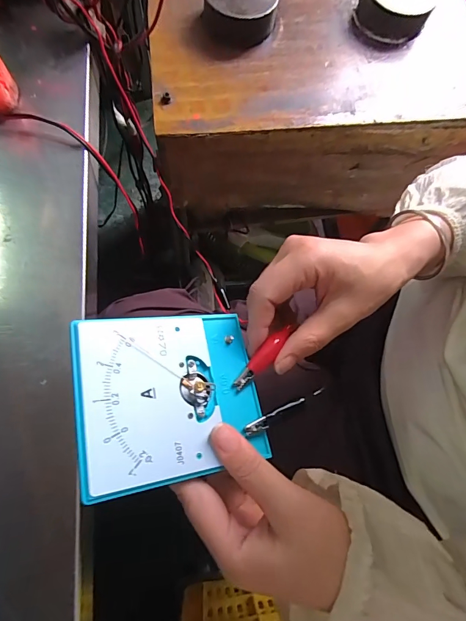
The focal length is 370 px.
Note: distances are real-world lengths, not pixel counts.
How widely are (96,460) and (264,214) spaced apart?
23.85 inches

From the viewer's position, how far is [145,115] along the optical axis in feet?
3.90

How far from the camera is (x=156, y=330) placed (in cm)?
23.1

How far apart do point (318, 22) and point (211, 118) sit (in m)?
0.22

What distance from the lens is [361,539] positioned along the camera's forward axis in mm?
196

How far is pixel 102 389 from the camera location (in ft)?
0.67

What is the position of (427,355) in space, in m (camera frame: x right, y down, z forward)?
(0.182, 0.041, 0.360)

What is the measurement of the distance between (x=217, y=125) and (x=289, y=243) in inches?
9.93

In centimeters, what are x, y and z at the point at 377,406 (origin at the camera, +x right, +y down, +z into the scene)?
(14.6, 9.7, 38.9)

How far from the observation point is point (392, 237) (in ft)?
0.97

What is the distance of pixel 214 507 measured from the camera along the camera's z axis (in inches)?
8.37

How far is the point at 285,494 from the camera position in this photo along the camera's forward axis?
0.21 m

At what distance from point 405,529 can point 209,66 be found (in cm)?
50.7

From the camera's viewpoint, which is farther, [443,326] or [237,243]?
[237,243]

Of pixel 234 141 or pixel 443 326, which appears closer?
pixel 443 326

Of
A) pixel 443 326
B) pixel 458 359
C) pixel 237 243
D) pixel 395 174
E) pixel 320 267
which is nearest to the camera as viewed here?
pixel 320 267

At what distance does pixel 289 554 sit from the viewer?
19.4cm

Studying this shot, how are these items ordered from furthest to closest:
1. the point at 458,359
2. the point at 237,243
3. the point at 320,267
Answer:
the point at 237,243
the point at 458,359
the point at 320,267

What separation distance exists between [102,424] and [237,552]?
9.9 cm

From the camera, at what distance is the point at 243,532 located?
8.23 inches

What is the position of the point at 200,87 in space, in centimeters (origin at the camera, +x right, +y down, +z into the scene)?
(-4.1, -27.8, 44.6)

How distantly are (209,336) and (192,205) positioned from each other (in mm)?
372

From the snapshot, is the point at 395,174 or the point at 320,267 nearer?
the point at 320,267
